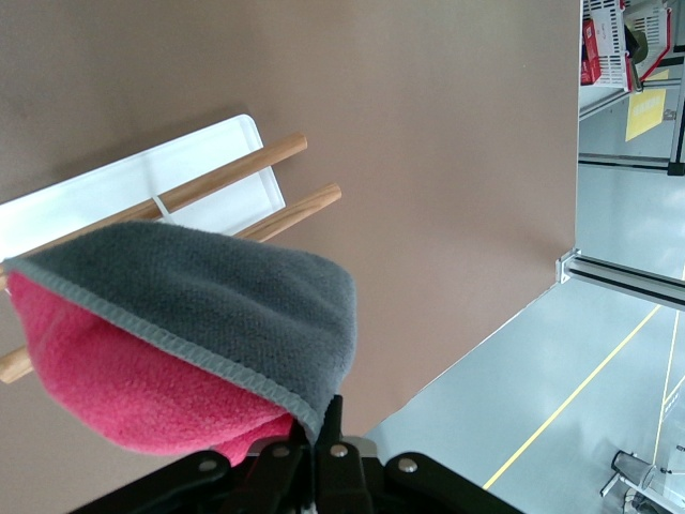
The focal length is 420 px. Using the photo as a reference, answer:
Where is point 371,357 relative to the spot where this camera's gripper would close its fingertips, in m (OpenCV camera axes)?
(0.046, 0.069, 0.407)

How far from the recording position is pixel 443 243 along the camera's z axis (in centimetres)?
59.6

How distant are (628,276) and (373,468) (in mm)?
847

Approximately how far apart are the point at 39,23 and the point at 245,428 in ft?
1.092

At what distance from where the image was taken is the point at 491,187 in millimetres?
626

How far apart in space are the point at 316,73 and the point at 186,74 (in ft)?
0.427

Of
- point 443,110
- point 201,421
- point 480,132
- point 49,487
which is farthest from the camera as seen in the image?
point 480,132

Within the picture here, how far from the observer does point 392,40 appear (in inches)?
18.24

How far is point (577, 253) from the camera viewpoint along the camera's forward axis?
32.71 inches

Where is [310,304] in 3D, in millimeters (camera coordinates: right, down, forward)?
(-14, 17, 167)

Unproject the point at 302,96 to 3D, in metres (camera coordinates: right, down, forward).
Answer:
(-0.044, -0.168, 0.421)

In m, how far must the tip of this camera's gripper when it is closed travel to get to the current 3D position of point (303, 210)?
0.176

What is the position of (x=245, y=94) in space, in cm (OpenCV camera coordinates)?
(-9.4, -15.7, 38.9)

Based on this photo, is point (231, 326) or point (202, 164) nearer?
point (231, 326)

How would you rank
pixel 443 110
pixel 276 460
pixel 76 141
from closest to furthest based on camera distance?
1. pixel 276 460
2. pixel 76 141
3. pixel 443 110

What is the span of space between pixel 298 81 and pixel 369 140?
0.355 feet

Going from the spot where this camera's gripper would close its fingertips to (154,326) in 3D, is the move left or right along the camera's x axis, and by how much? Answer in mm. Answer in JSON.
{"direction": "left", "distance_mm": 52}

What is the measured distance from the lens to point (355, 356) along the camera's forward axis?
0.553 meters

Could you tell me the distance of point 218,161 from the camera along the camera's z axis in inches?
15.17

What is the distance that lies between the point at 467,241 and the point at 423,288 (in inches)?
4.08

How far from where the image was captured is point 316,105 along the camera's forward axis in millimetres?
432

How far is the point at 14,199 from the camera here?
0.311 m

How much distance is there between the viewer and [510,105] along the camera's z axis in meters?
0.602

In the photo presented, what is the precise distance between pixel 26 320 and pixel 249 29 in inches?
12.84

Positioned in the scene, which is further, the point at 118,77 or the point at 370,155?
the point at 370,155

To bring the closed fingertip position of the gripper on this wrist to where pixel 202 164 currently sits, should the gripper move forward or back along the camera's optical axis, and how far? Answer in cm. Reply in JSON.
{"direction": "forward", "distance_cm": 21.4}
